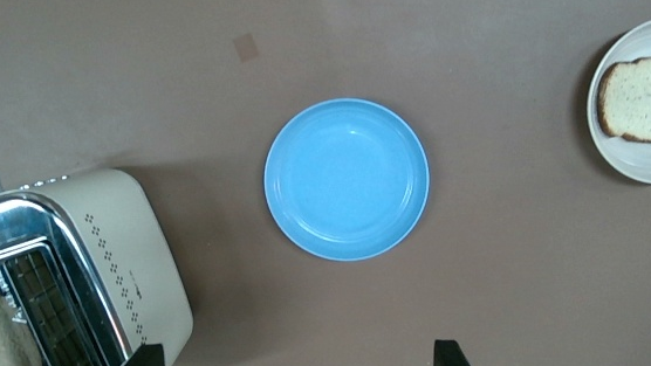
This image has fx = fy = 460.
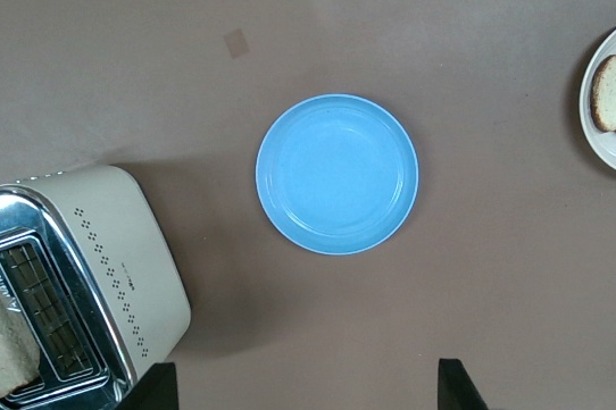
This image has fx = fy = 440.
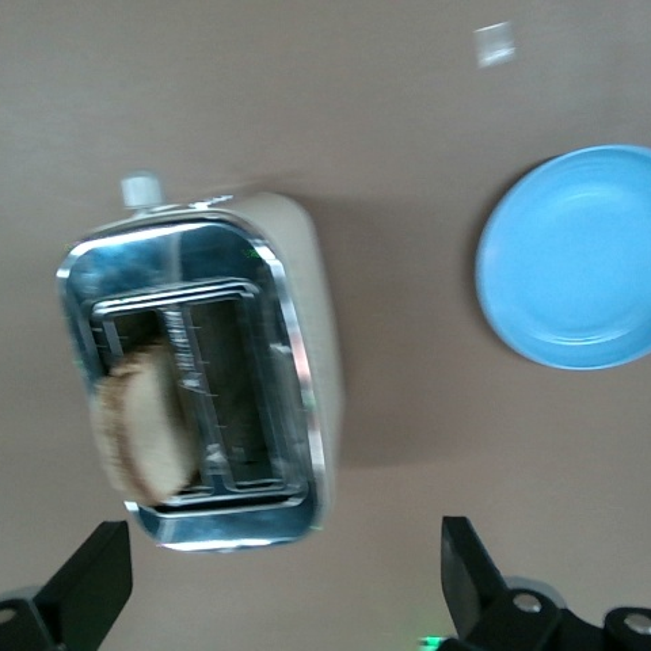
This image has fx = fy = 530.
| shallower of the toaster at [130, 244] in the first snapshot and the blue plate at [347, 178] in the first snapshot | The toaster |
